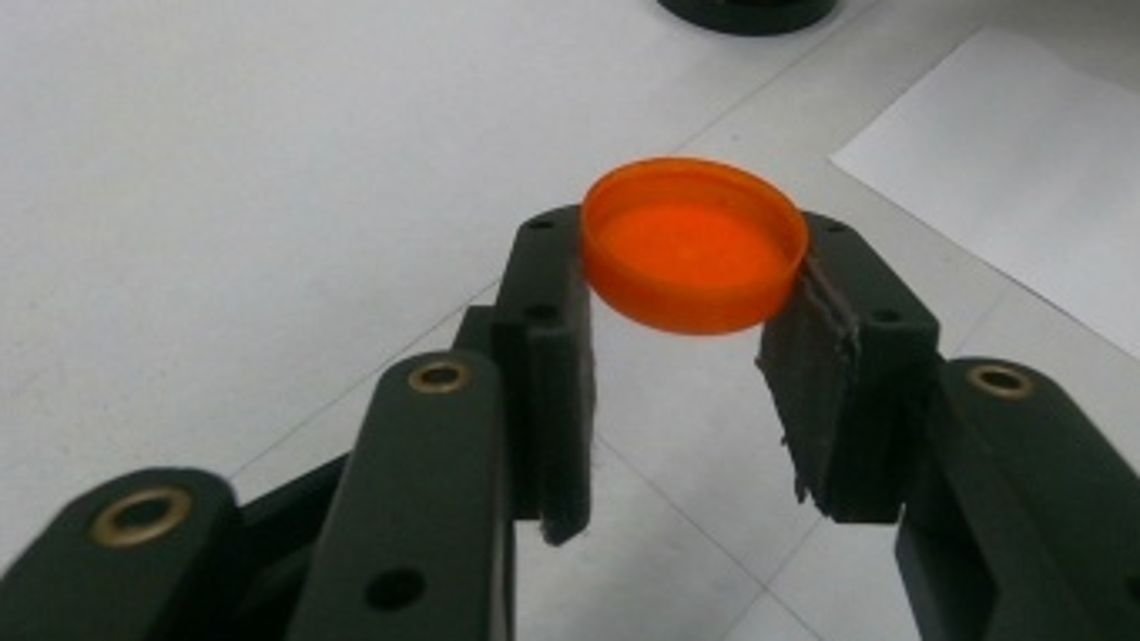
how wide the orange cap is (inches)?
about 1.3 inches
